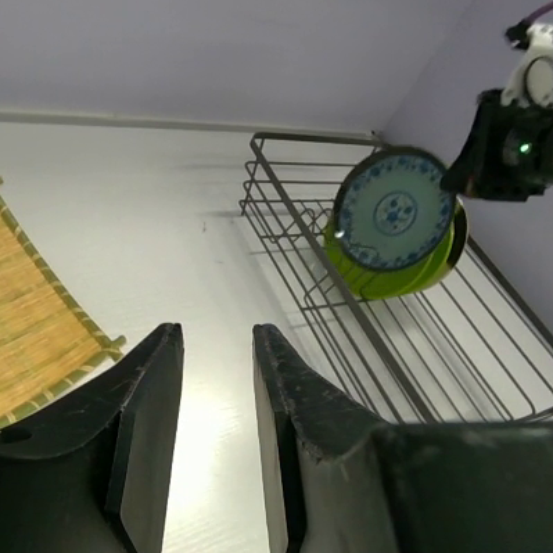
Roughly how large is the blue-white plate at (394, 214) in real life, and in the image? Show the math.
Physical size ≈ 13.7 cm
Edges: (395, 147), (395, 269)
Apparent size = 269 - 147 = 122 px
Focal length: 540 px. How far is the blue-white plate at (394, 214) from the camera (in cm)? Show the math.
Depth = focal length · physical size / apparent size = 540 · 13.7 / 122 = 60.6 cm
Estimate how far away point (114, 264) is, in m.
0.56
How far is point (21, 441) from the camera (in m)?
0.07
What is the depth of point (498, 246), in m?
0.88
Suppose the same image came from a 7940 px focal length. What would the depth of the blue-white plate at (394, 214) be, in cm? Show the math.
Depth = focal length · physical size / apparent size = 7940 · 13.7 / 122 = 891.6 cm
